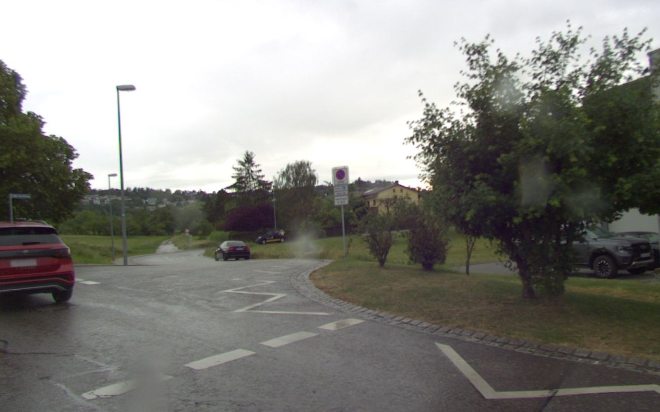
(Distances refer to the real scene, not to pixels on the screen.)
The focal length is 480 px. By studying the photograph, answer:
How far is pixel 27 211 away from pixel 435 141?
27.2 metres

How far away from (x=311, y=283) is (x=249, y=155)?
67895 mm

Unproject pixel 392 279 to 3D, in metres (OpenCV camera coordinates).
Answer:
(1.40, 1.59, 10.50)

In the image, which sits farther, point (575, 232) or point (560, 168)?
point (560, 168)

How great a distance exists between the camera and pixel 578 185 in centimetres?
549

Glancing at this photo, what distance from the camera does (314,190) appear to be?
241 ft

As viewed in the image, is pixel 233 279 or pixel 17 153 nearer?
pixel 233 279

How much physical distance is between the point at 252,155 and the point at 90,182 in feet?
169

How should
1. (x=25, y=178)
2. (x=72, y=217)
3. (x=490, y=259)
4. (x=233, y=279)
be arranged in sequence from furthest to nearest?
(x=490, y=259), (x=72, y=217), (x=25, y=178), (x=233, y=279)

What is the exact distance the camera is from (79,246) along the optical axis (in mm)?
8429

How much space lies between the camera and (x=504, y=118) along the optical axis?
6320 millimetres

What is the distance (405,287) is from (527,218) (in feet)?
10.4

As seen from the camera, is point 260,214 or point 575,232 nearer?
point 575,232

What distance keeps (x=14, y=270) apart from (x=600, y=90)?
9.21m

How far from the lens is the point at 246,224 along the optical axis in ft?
225

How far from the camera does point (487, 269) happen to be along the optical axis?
22.9m

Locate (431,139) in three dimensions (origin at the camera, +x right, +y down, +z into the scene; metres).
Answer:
(1.51, -0.96, 7.04)

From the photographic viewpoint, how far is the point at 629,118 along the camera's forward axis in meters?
5.73

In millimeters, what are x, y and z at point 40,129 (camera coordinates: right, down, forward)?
(-13729, -3519, 23510)

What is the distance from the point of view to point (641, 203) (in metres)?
5.98

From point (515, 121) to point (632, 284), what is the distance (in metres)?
10.3

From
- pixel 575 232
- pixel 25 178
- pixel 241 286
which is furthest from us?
pixel 25 178

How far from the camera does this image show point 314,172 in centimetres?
7683
